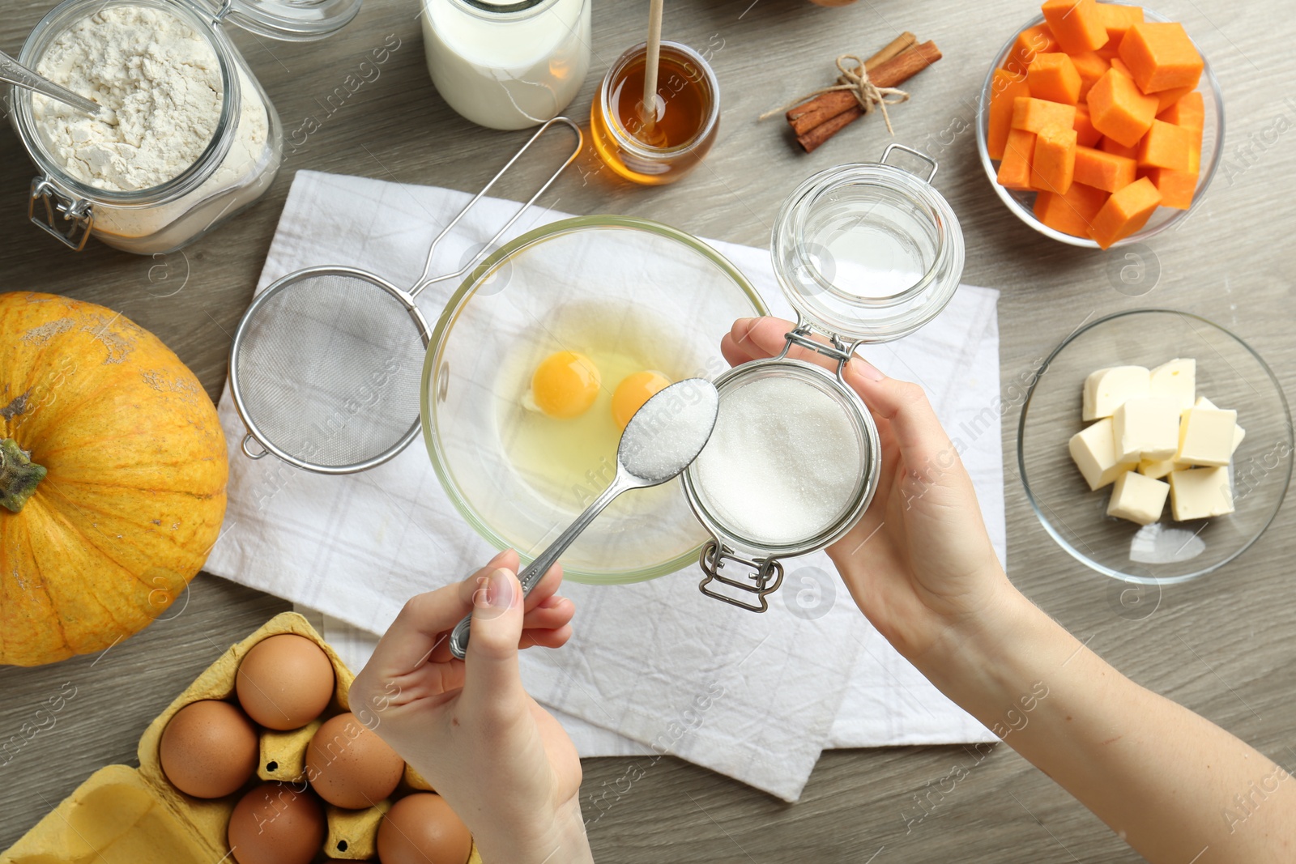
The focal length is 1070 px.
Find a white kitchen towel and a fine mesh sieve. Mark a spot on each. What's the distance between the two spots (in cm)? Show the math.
White kitchen towel: pixel (622, 632), depth ≈ 50.0 cm
Fine mesh sieve: pixel (343, 355), depth ≈ 51.5 cm
Gap in the image plane ≈ 18.7 cm
Depth gap = 51.5 − 50.0 = 1.5 cm
Straight-line distance = √(gap in the image plane² + depth gap²) = √(18.7² + 1.5²) = 18.8 cm
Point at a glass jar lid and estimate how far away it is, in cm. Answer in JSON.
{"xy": [867, 250], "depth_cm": 45.1}
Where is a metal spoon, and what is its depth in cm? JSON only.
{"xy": [637, 466], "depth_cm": 39.2}
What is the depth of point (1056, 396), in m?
0.518
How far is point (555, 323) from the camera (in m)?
0.483
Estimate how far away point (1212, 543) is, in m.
0.514
